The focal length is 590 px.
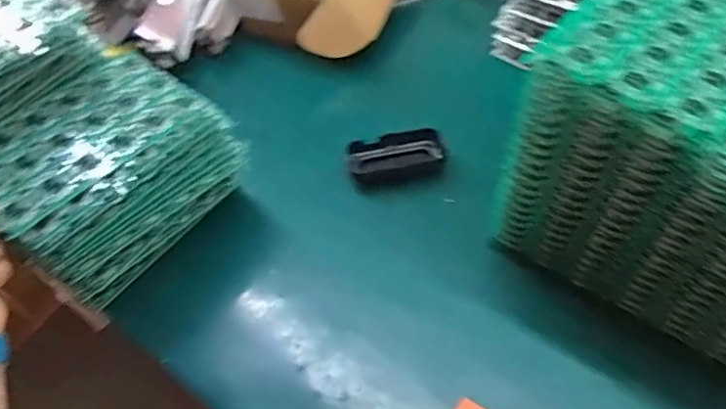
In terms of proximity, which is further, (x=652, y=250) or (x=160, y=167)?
(x=160, y=167)

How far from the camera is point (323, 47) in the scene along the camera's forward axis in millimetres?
770

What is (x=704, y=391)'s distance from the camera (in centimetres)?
50.4

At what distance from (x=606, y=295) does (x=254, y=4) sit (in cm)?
56.5

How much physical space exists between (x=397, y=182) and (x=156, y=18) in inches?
15.68

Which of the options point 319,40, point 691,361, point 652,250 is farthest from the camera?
point 319,40

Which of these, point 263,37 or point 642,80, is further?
point 263,37

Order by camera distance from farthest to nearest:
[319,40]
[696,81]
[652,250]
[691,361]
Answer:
[319,40] → [691,361] → [652,250] → [696,81]

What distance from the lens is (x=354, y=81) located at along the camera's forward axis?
84.1cm

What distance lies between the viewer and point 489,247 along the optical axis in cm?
58.7

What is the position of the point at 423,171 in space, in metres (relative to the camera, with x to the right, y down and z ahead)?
(0.068, -0.037, 0.659)

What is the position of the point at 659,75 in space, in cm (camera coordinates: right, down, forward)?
(19.4, -8.4, 38.4)

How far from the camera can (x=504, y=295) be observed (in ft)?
1.851

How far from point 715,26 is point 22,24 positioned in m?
0.539

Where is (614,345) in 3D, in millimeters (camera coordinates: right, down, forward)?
(231, 130, 531)

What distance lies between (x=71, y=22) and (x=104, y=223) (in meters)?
0.178

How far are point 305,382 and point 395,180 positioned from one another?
9.83 inches

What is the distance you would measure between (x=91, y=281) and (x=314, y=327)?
0.204m

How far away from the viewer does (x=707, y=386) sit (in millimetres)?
503

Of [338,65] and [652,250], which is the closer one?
[652,250]

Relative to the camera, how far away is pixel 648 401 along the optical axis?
0.518 metres

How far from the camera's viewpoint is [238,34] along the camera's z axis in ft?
2.646

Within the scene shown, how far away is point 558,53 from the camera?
0.398 meters
